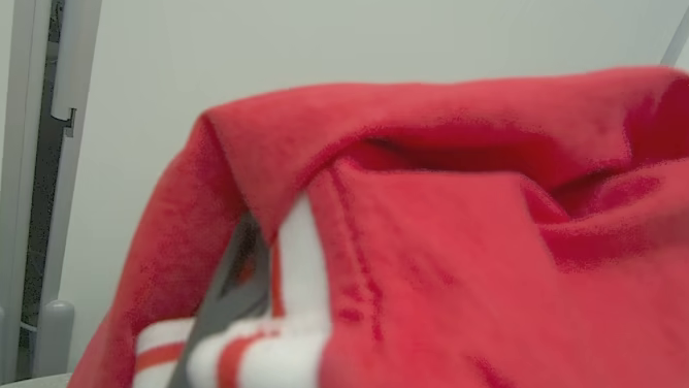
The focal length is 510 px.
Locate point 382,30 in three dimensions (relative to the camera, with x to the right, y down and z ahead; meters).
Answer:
(0.045, -0.205, 0.639)

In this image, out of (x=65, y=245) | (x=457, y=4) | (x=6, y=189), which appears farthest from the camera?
(x=457, y=4)

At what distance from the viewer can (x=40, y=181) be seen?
524 millimetres

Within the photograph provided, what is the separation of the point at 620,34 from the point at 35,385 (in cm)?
94.4

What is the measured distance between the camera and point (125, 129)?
54.1 cm

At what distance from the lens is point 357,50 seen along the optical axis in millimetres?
636

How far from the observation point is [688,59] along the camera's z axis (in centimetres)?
90.3

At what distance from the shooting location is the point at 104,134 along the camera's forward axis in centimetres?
53.2

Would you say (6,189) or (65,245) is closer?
(6,189)

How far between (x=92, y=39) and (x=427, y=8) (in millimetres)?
407

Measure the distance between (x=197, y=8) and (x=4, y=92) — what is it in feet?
0.700

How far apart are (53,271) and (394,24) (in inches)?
20.67

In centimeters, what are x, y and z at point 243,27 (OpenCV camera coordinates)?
(-11.3, -18.6, 55.1)

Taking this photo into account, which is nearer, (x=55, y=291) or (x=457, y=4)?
(x=55, y=291)

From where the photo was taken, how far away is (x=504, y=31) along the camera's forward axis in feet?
2.417

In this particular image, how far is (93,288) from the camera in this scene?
61.7 centimetres

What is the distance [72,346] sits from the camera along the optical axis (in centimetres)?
63.8

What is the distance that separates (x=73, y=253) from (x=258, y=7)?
1.206 ft

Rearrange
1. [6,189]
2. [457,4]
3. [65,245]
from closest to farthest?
1. [6,189]
2. [65,245]
3. [457,4]

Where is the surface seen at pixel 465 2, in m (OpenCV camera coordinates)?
(0.156, -0.251, 0.680)

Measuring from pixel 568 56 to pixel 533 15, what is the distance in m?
0.119

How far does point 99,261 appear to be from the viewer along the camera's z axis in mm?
604

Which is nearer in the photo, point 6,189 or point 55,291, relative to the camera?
point 6,189
